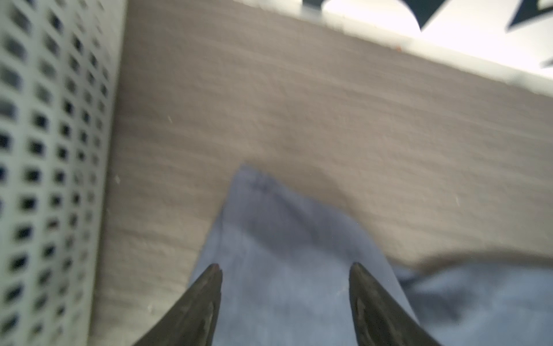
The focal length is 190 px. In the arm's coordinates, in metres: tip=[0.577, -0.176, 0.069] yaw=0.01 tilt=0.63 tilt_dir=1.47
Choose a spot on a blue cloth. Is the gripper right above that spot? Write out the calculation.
Blue cloth: at (285, 245)
Where the gripper would land: (274, 254)
Offset right in the image ≈ 0.007 m
Offset up in the image ≈ 0.005 m
Image right, in the arm's axes = (cos(yaw), sin(yaw)) = (cos(0.01), sin(0.01)) = (1.000, 0.010)
Image up, in the arm's axes = (-sin(yaw), cos(yaw)) = (-0.010, 1.000)
Move = offset right × image right + offset up × image up = 0.007 × (1.000, 0.010) + 0.005 × (-0.010, 1.000) = (0.007, 0.005) m
New position = tip + move = (0.577, -0.176) + (0.007, 0.005) = (0.584, -0.171) m
Distance to move = √(0.007² + 0.005²) = 0.009 m
Lined up (within 0.02 m)? 0.009 < 0.02, so yes
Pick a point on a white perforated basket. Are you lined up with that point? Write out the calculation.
White perforated basket: at (60, 37)
Where the gripper would land: (274, 254)
Offset right in the image ≈ -0.105 m
Offset up in the image ≈ 0.106 m
Image right, in the arm's axes = (cos(yaw), sin(yaw)) = (cos(0.01), sin(0.01)) = (1.000, 0.010)
Image up, in the arm's axes = (-sin(yaw), cos(yaw)) = (-0.010, 1.000)
Move = offset right × image right + offset up × image up = -0.105 × (1.000, 0.010) + 0.106 × (-0.010, 1.000) = (-0.106, 0.105) m
New position = tip + move = (0.577, -0.176) + (-0.106, 0.105) = (0.471, -0.071) m
Distance to move = √((-0.106)² + 0.105²) = 0.149 m
Lined up (within 0.02 m)? 0.149 ≥ 0.02, so no
